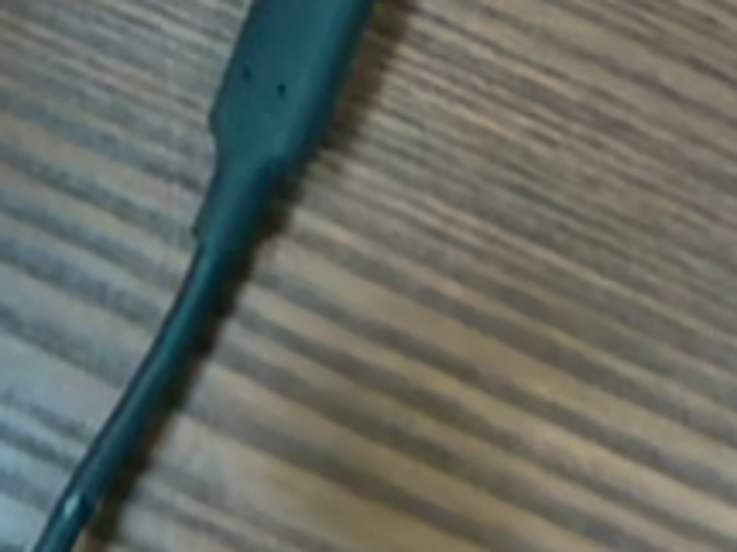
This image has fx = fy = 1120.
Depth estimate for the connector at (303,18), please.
11.5 cm
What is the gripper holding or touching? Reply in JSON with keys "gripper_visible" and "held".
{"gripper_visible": false, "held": null}
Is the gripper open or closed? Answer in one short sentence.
No gripper is visible, so its state can't be told.
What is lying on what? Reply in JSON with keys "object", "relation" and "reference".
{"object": "dark cable", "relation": "on", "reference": "wood-grain surface"}
